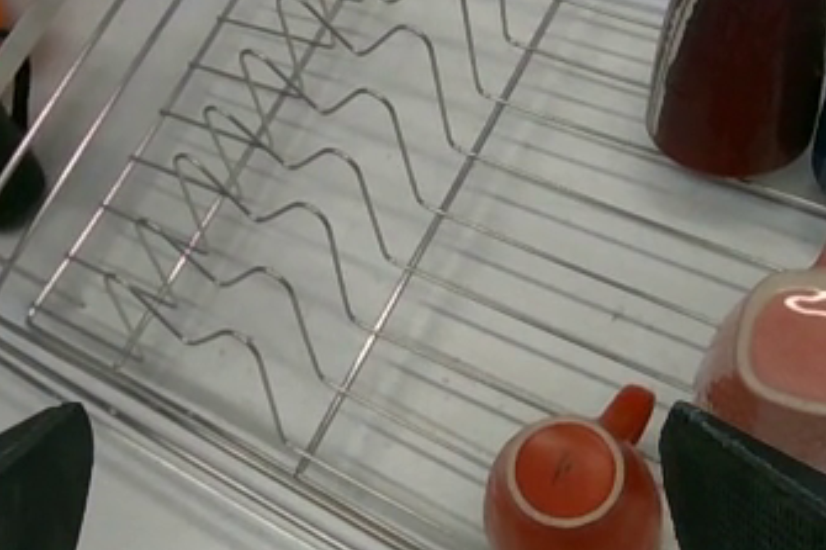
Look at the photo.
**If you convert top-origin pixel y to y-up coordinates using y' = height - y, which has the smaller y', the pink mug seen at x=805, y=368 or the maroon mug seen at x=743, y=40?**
The pink mug

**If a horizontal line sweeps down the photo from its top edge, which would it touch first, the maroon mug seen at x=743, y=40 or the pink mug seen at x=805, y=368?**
The maroon mug

